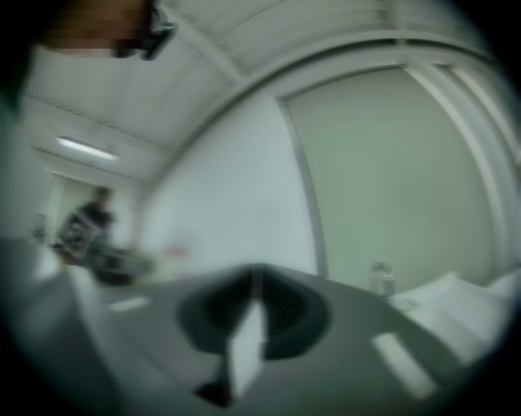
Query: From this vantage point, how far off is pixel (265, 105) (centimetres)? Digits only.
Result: 103.9
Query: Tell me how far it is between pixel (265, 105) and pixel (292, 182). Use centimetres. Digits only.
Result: 91.3
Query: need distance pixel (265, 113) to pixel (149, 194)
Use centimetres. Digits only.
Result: 432.9
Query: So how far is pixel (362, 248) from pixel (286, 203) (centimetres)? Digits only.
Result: 54.7
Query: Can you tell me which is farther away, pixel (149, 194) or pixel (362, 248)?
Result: pixel (149, 194)
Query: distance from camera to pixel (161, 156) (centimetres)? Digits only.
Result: 201.4
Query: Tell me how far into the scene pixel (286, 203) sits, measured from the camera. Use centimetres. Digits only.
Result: 76.0
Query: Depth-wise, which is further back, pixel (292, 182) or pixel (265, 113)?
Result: pixel (265, 113)
